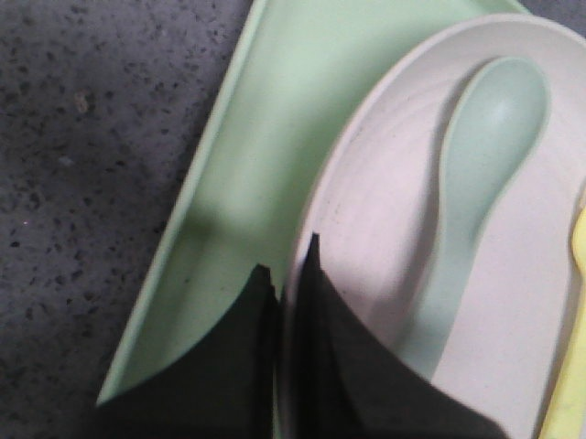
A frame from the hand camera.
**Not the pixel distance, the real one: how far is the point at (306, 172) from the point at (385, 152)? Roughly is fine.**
3 cm

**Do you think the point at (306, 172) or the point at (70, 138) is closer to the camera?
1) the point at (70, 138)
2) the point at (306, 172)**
1

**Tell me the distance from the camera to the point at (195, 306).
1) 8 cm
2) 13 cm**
2

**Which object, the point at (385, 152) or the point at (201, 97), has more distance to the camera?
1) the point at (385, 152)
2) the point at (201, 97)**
1

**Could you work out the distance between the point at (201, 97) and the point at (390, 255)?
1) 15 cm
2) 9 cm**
2

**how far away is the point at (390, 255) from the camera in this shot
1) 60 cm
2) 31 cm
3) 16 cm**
3

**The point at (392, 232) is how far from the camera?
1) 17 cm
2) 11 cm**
1

